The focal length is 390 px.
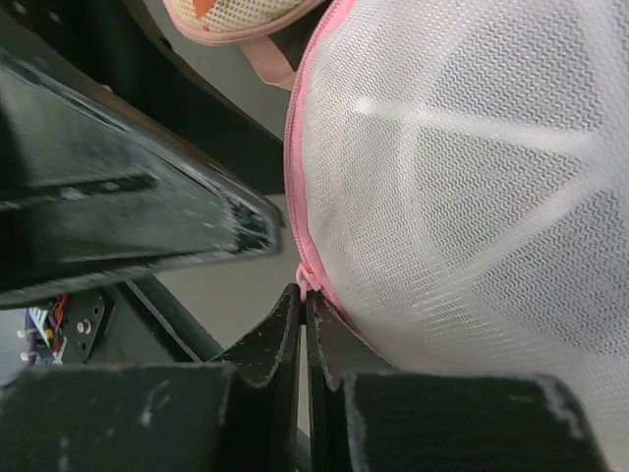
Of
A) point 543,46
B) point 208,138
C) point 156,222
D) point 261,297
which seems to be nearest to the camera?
point 543,46

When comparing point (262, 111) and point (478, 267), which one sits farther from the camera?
point (262, 111)

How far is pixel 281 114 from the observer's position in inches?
9.71

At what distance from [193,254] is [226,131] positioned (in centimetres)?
7.2

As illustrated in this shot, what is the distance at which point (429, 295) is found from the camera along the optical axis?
0.313 feet

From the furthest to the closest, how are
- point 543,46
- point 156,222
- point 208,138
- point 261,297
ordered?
point 261,297 → point 208,138 → point 156,222 → point 543,46

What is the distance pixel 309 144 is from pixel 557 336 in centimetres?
8.1

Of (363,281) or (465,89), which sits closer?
(465,89)

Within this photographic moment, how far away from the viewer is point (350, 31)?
0.101 m

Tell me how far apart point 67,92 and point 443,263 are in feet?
0.305

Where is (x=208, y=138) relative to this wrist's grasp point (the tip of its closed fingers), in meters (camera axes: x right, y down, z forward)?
(-0.039, -0.061, 0.008)

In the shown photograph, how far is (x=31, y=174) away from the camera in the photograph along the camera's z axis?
93 millimetres

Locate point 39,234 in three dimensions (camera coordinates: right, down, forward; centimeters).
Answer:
(-7.1, -0.1, 9.9)

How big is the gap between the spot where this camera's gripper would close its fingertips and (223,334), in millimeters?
143

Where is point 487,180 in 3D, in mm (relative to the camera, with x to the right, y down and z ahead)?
(37, -12, 81)

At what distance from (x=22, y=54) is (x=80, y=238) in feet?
0.142

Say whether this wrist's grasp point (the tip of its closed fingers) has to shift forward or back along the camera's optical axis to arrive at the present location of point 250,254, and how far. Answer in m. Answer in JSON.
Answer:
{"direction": "back", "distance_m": 0.049}

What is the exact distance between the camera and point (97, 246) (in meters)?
0.100

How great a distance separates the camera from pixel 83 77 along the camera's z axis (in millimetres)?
91

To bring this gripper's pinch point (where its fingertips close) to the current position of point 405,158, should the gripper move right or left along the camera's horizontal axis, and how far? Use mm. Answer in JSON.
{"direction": "right", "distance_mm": 25}

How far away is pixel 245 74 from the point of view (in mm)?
265

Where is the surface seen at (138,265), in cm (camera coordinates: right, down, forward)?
(-4.6, 0.7, 10.0)

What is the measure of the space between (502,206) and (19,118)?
10.9 centimetres

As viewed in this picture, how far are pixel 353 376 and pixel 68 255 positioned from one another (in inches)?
3.80

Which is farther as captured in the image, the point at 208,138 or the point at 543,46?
the point at 208,138

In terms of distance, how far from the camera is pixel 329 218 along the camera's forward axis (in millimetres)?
113

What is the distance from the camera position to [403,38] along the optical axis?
9.0 cm
